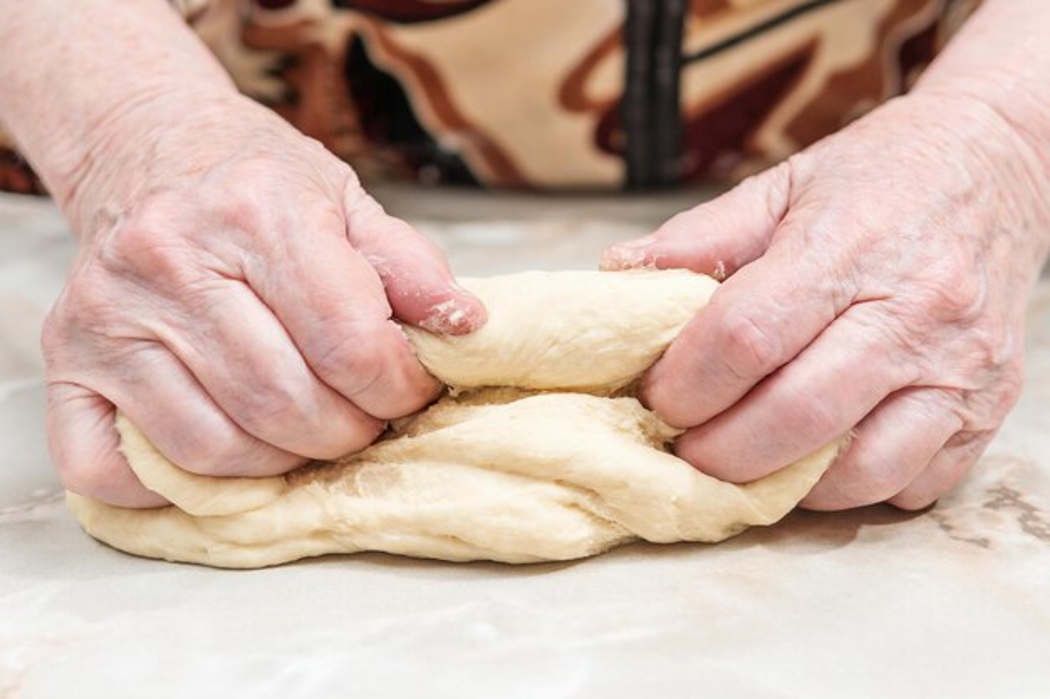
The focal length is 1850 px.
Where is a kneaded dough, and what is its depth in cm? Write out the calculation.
Location: (483, 446)
Edge pixels: (94, 533), (832, 446)
Span in the image = sqrt((832 - 94)**2 + (533 - 446)**2) = 743 px
Real span ~ 18.5 cm
Depth = focal length * real span / span in the image = 1850 * 18.5 / 743 = 46.1 cm
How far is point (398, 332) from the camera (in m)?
0.450
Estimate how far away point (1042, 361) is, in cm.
58.1
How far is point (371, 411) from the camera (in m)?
0.459
